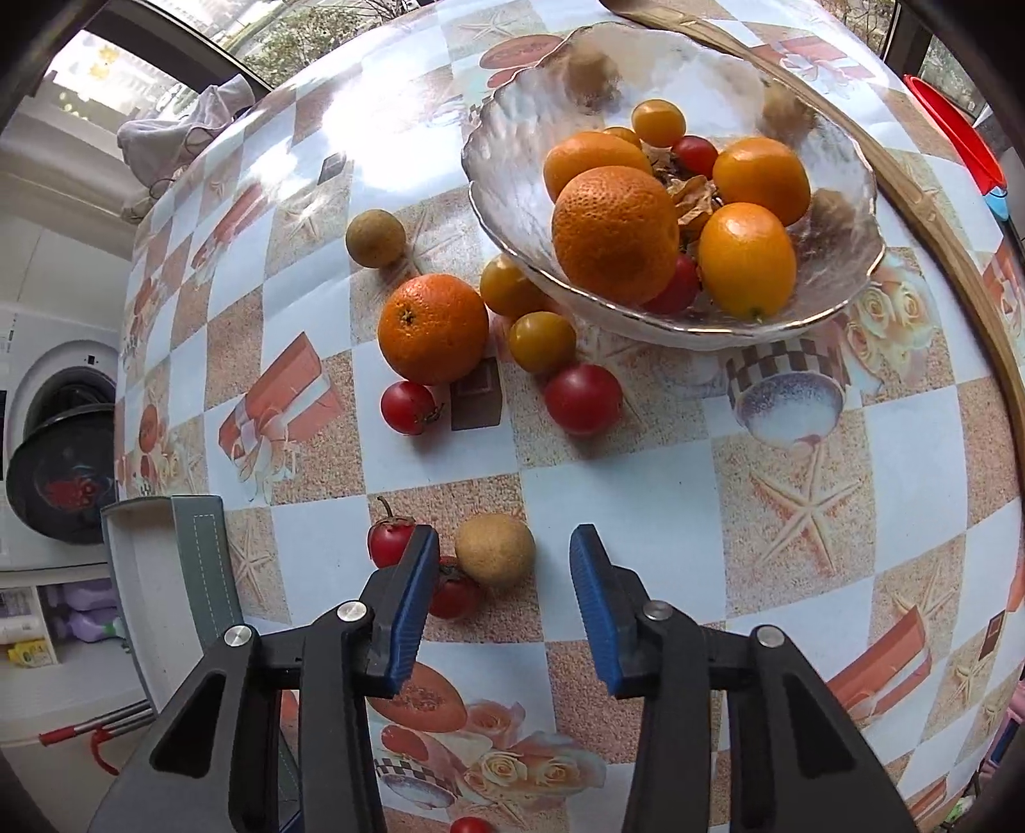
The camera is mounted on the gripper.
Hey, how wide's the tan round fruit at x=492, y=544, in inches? 1.0
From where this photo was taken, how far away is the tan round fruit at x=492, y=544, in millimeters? 116
